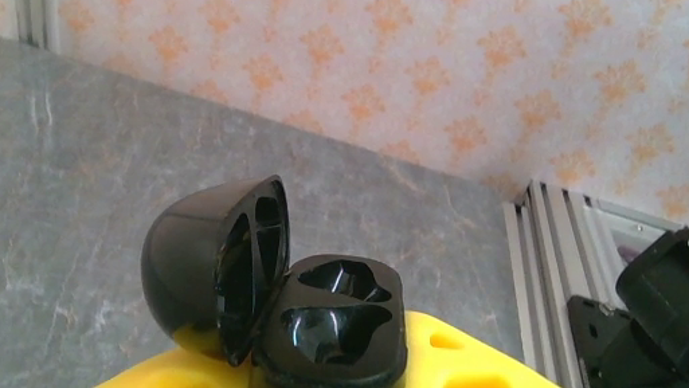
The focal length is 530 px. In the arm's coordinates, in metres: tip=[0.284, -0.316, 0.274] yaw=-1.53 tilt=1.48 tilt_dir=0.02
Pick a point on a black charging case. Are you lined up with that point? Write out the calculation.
Black charging case: pixel (328, 332)
Spot straight below the gripper: (325, 351)
Error right in the picture ≈ -0.002 m
Error up in the picture ≈ -0.006 m (measured parallel to the ground, though from here the point appears above the landing spot)
Picture right, in the arm's axes = (cos(yaw), sin(yaw)) = (cos(-1.53), sin(-1.53)) = (0.041, -0.999)
Picture up, in the arm's axes = (-sin(yaw), cos(yaw)) = (0.999, 0.041)
Move = error right * picture right + error up * picture up = -0.002 * (0.041, -0.999) + (-0.006) * (0.999, 0.041) = (-0.006, 0.002) m
New position = tip + move = (0.284, -0.316) + (-0.006, 0.002) = (0.278, -0.314) m
Length of the move = sqrt((-0.006)^2 + 0.002^2) = 0.006 m
Lined up (within 0.02 m)? 0.006 < 0.02, so yes
